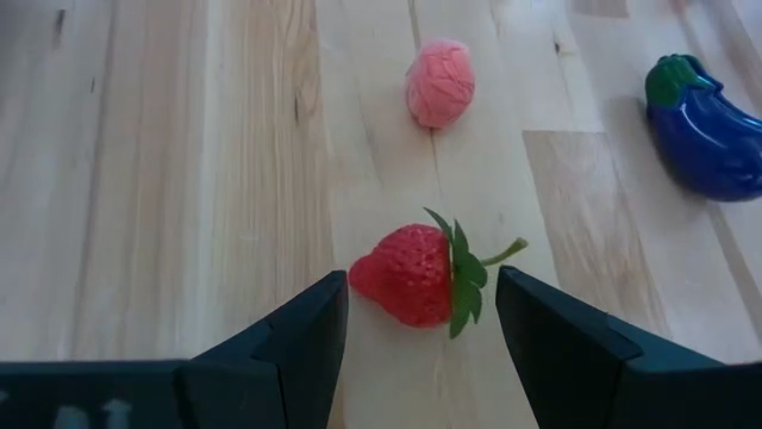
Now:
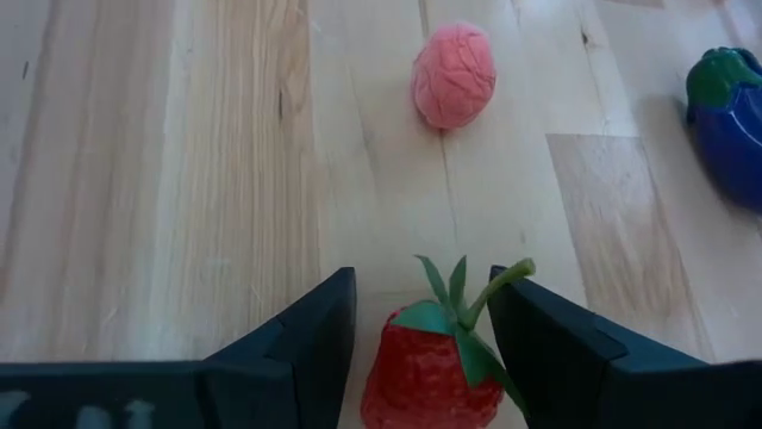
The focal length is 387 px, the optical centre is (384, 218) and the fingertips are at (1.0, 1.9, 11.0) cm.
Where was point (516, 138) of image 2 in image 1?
[495, 134]
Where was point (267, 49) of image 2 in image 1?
[284, 63]
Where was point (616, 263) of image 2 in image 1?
[581, 240]
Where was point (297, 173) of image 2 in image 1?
[311, 166]
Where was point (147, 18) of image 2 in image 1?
[186, 41]
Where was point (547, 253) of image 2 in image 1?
[522, 231]
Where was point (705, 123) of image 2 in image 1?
[661, 120]
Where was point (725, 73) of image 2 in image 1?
[676, 76]
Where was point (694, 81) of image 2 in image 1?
[651, 84]
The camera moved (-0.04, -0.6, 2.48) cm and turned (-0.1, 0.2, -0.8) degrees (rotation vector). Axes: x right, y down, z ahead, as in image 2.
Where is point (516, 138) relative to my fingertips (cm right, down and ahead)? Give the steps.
In image 1: (495, 134)
Lens distortion: small
With the camera's turn undone = (495, 134) rotated by (0.1, -0.2, 0.8) degrees = (495, 135)
Shift in x = 495 - 516 = -21 px
Pixels from centre = 495 - 384 = 111 px
Depth = (focal length * move right - pixels from centre * move ahead) / shift = (387 * (-0.04) - 111 * 2.48) / (-21) = (-15.48 - 275.28) / (-21) = -290.76 / (-21) = 13.8 cm
Right of the camera = (x - centre x) * depth / focal length = (516 - 384) * 13.8 / 387 = 4.7 cm
Down from the camera = (y - centre y) * depth / focal length = (138 - 218) * 13.8 / 387 = -2.9 cm
Offset = (right, down, depth) - fingertips = (4.7, -2.9, 13.8) - (1.0, 1.9, 11.0) = (3.7, -4.8, 2.8) cm
Is that point where the fingertips would close? no
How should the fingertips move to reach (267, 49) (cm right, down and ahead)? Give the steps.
In image 1: (284, 63)
Lens distortion: small
With the camera's turn undone = (284, 63) rotated by (0.1, -0.2, 0.8) degrees = (285, 61)
Shift in x = 285 - 267 = 18 px
Pixels from centre = 285 - 384 = -99 px
Depth = (focal length * move right - pixels from centre * move ahead) / shift = (387 * (-0.04) - (-99) * 2.48) / 18 = (-15.48 - (-245.52)) / 18 = 230.04 / 18 = 12.8 cm
Right of the camera = (x - centre x) * depth / focal length = (267 - 384) * 12.8 / 387 = -3.9 cm
Down from the camera = (y - centre y) * depth / focal length = (49 - 218) * 12.8 / 387 = -5.6 cm
Offset = (right, down, depth) - fingertips = (-3.9, -5.6, 12.8) - (1.0, 1.9, 11.0) = (-4.9, -7.5, 1.8) cm
Is that point where the fingertips would close? no
